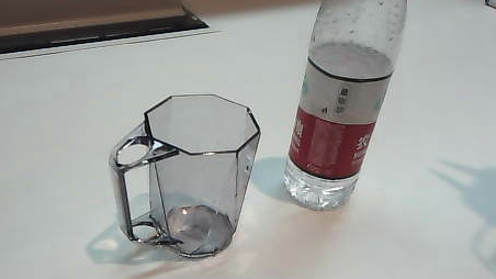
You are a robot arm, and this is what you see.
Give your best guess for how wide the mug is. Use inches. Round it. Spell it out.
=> Four inches
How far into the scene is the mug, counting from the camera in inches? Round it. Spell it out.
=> Thirteen inches
